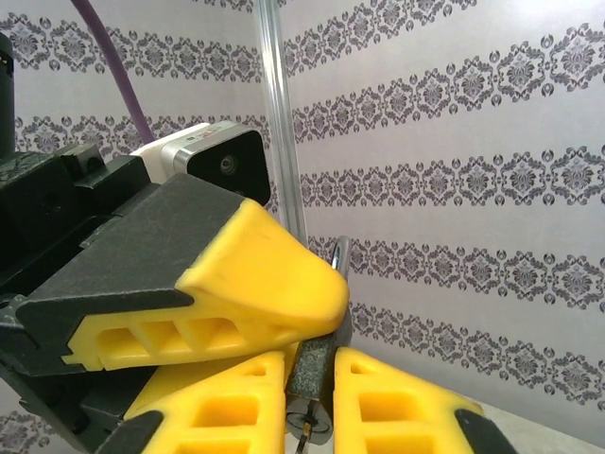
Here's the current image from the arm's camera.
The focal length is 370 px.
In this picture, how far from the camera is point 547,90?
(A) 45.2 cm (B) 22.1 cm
(A)
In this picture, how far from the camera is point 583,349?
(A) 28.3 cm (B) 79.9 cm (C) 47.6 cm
(C)
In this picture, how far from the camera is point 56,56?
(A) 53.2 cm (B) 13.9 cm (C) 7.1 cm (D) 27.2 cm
(A)
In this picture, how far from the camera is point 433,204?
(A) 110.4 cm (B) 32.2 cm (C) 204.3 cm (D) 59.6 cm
(D)
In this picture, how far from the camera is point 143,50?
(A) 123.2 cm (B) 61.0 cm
(B)
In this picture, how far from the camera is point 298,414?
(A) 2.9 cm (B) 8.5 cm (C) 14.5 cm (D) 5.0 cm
(B)
